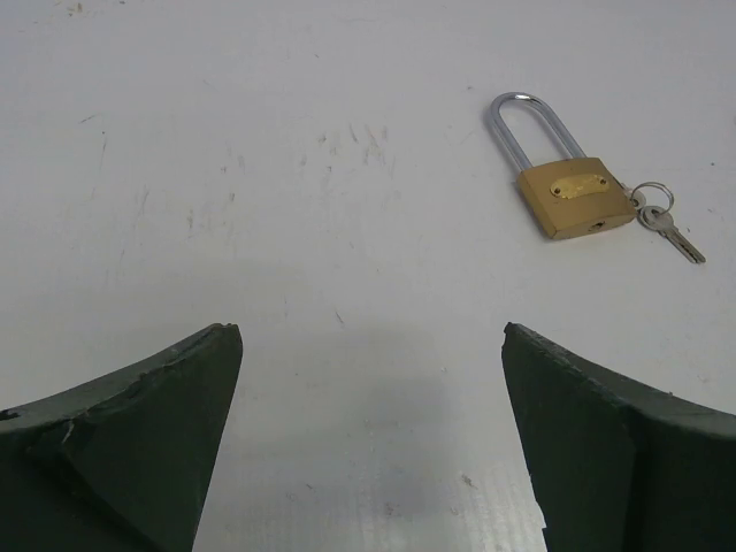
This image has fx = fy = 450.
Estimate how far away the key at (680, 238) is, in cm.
25.4
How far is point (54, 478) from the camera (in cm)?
6.4
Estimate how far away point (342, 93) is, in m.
0.30
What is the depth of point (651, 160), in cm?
30.2
